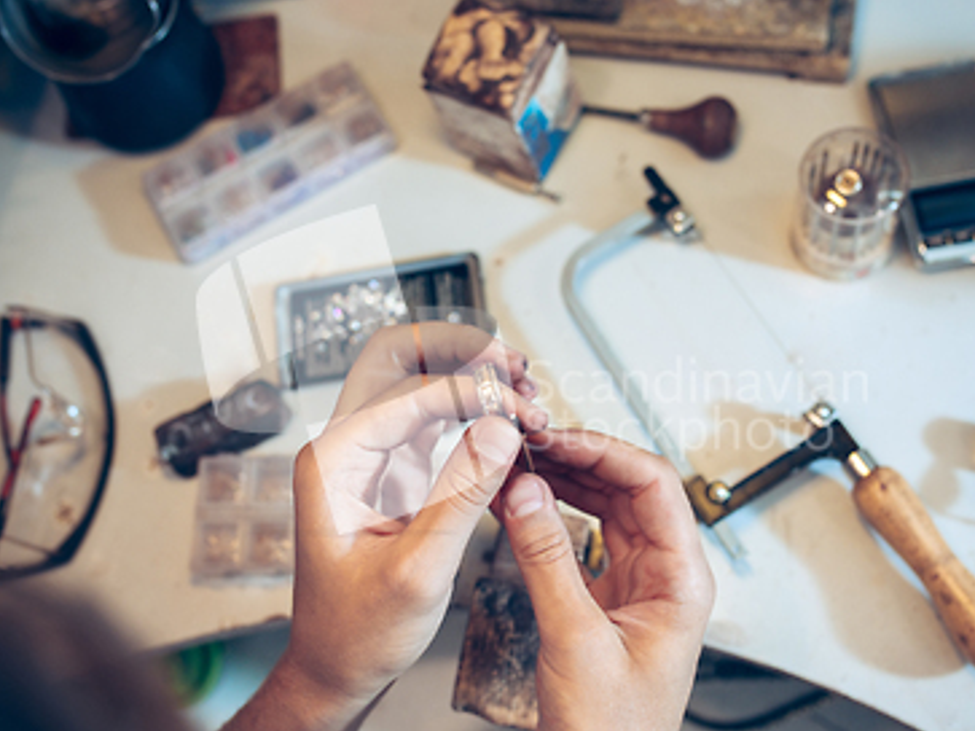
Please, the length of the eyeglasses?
14.9 cm.
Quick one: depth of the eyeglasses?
54.9 cm.
